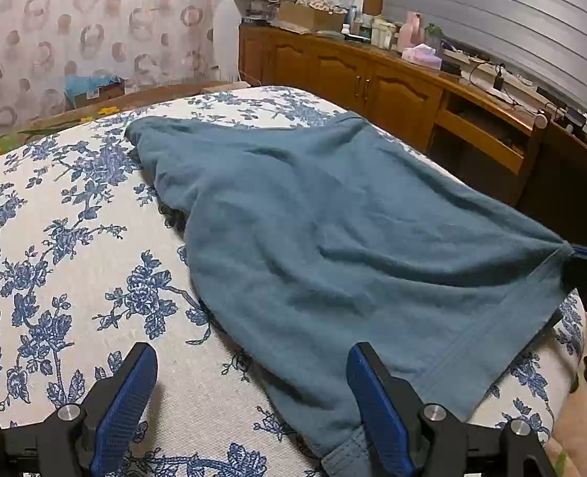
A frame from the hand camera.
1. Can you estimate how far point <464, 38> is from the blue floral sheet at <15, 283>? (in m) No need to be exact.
1.88m
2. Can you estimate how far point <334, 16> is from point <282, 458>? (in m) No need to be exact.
1.97m
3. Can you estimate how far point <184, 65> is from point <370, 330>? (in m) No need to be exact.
2.16m
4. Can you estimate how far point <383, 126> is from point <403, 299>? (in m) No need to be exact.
1.39m
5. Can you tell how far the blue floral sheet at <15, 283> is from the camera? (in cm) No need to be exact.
14cm
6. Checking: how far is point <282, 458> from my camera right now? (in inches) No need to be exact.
4in
